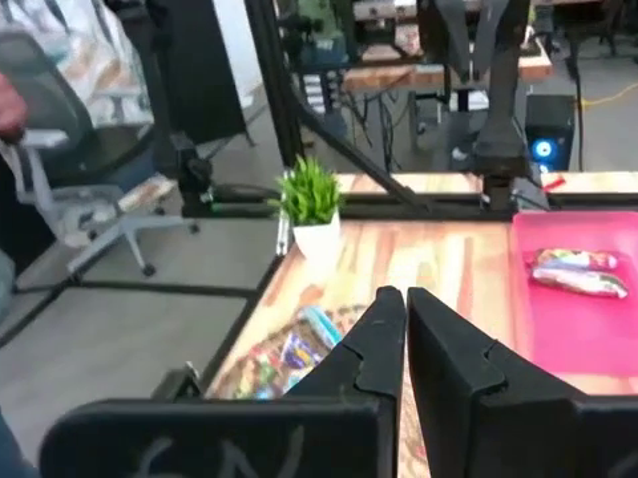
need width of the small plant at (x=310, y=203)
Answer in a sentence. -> A grasp on the small plant at (x=310, y=203) requires a jaw opening of about 91 mm.
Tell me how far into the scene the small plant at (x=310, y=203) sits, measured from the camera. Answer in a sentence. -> Looking through the camera, the small plant at (x=310, y=203) is about 667 mm away.
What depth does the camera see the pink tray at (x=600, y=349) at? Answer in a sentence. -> From the lens, the pink tray at (x=600, y=349) is about 463 mm away.
